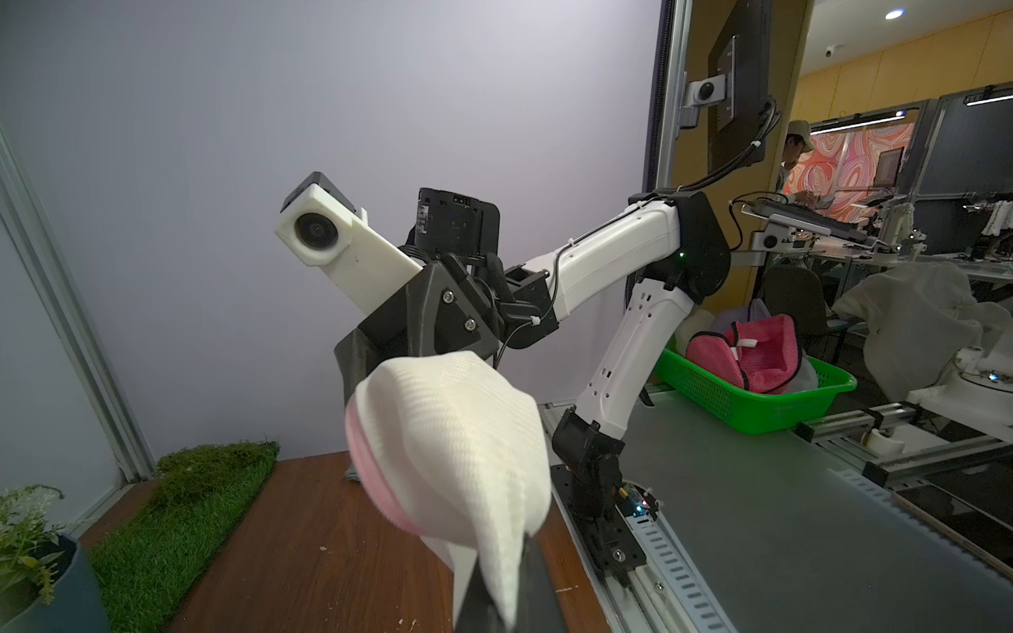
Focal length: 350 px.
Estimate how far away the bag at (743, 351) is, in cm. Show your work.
Real size ≈ 12.8 cm
Edge pixels: (739, 323), (750, 390)
Size in pixels = sqrt((750 - 739)^2 + (390 - 323)^2) = 68 px
Depth = focal length * real size / size in pixels = 350 * 12.8 / 68 = 65.9 cm
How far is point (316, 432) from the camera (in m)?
0.683
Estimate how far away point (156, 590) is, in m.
0.425
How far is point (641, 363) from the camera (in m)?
0.443
